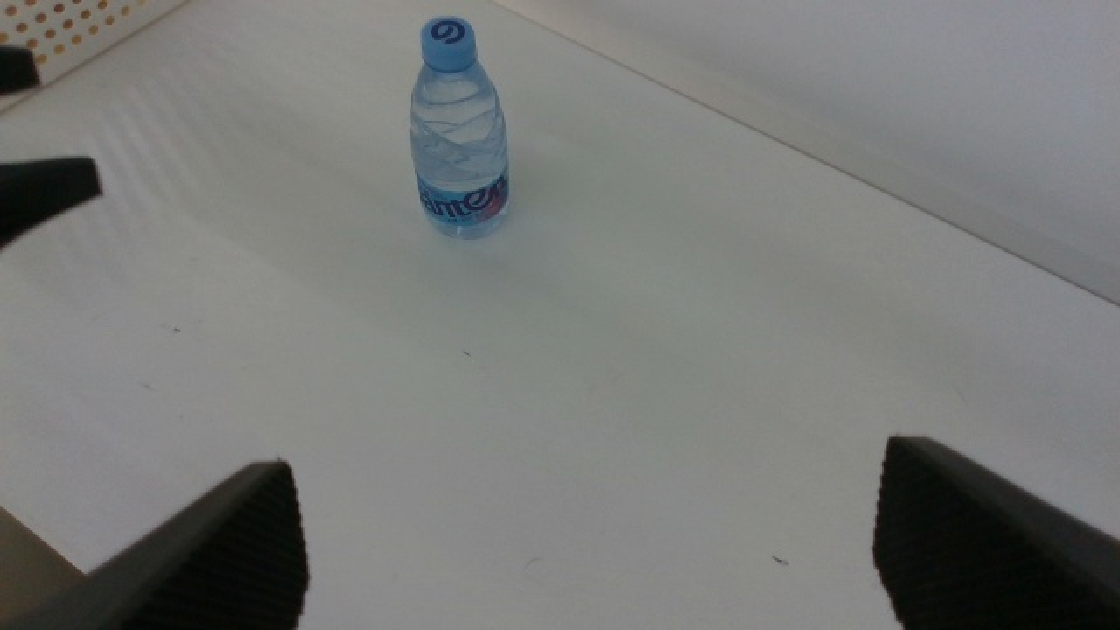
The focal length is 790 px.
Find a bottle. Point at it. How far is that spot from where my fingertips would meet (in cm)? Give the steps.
Where the fingertips would meet: at (596, 532), depth ≈ 11.9 cm
Bottle: at (464, 130), depth ≈ 50.8 cm
Forward = object depth - fingertip depth = 50.8 - 11.9 = 38.9 cm
Right of the fingertips ≈ -6.1 cm
Down from the fingertips ≈ -15.3 cm
Straight-line distance = sqrt(forward^2 + right^2 + down^2) = sqrt(38.9^2 + (-6.1)^2 + (-15.3)^2) = 42.2 cm
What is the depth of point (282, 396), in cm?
51.7
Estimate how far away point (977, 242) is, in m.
0.626
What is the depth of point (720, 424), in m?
0.530
